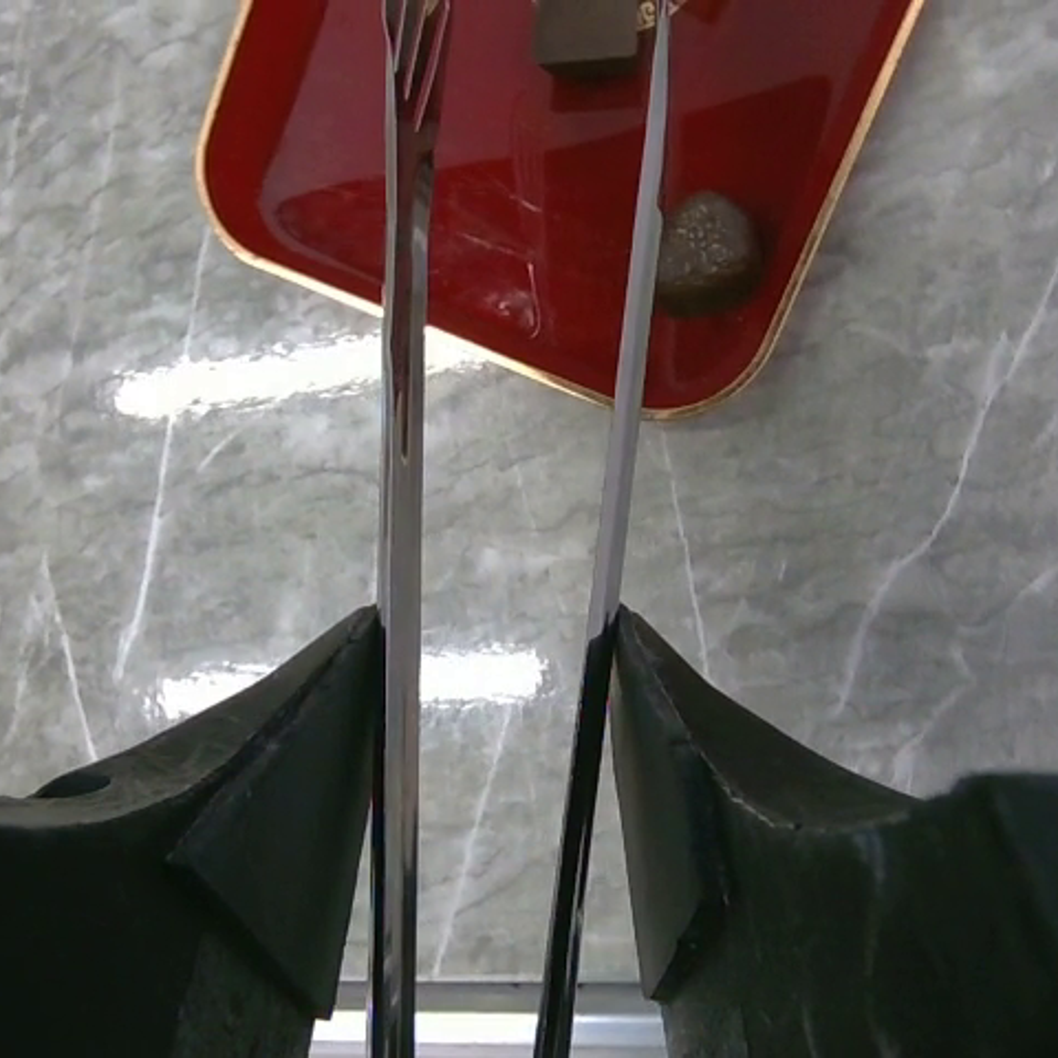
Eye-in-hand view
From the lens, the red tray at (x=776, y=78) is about 22.8 cm away.
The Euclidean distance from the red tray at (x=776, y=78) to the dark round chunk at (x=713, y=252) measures 5.4 cm.
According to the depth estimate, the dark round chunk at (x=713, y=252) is 22.0 cm from the camera.
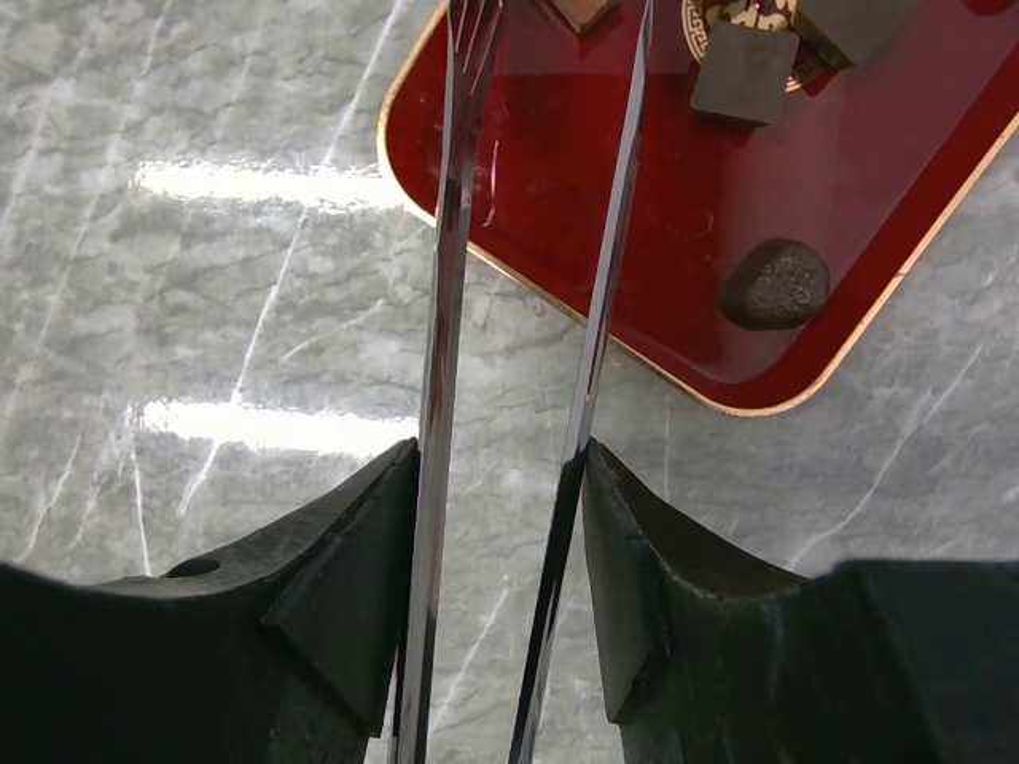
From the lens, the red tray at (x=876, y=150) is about 20.7 cm away.
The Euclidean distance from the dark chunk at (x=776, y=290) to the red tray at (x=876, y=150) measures 6.1 cm.
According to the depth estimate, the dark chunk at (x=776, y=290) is 20.0 cm from the camera.
